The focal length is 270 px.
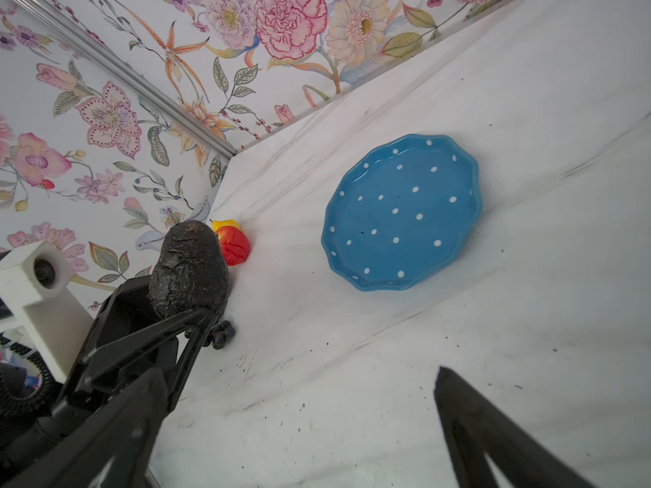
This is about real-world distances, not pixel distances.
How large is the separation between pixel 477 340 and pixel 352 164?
0.29 meters

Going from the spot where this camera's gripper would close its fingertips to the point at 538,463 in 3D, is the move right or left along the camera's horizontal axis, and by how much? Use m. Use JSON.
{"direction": "right", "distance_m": 0.054}

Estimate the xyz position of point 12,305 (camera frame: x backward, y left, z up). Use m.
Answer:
(-0.145, 0.186, -0.034)

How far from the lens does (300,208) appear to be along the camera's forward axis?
19.20 inches

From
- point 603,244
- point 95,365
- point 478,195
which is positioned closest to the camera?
point 95,365

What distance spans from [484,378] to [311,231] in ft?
0.93

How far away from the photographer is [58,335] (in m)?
0.17

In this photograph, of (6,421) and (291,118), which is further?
(291,118)

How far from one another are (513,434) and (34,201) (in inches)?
31.41

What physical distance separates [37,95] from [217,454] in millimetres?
752

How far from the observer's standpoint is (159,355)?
191 millimetres

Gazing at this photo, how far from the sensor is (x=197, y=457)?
1.339 feet

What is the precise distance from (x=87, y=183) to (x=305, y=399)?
0.66 metres

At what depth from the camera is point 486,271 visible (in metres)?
0.27

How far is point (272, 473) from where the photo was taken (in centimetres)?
32.3

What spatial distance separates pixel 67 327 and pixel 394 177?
35.6 centimetres

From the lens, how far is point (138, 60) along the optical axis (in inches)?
23.91

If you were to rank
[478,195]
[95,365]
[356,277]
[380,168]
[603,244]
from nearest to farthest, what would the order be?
[95,365] < [603,244] < [478,195] < [356,277] < [380,168]

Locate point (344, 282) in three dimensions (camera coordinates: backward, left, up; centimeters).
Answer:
(-36.4, -2.2, -4.6)

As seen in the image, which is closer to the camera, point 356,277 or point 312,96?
point 356,277

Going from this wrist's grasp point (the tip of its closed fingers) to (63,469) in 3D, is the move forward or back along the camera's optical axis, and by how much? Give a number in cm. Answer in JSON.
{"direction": "back", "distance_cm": 4.2}

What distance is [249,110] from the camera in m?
0.68

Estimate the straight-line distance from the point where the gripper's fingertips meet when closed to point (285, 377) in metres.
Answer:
0.29

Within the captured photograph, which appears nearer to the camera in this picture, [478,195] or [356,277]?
[478,195]

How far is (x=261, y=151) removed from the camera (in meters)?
0.69

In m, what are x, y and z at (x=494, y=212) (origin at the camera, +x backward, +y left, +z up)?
(-0.285, -0.163, 0.030)

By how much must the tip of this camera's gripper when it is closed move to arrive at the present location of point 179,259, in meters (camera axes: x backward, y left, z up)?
(-0.081, 0.091, 0.037)
